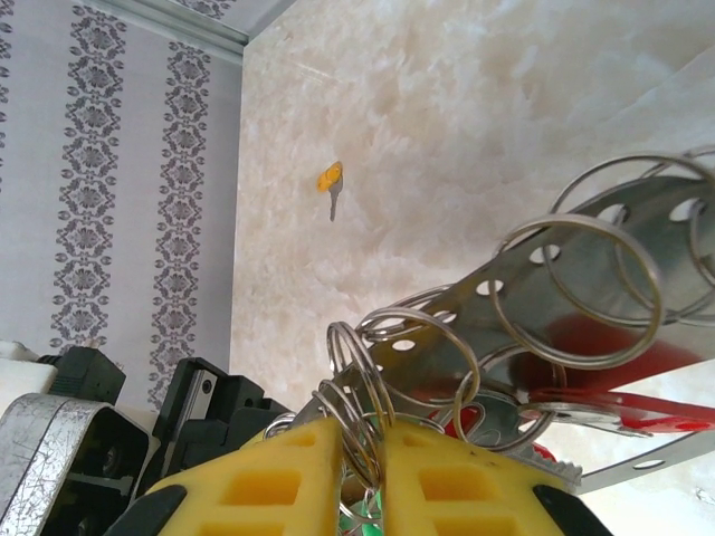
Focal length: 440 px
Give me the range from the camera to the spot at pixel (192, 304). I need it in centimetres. around 73.4 cm
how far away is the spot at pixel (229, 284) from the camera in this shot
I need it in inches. around 30.5 in
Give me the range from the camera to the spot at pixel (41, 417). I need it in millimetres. around 111 mm
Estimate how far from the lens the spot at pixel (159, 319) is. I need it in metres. around 0.700 m
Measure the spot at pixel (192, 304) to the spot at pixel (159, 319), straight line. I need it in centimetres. around 5.8 cm
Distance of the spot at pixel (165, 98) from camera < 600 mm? no
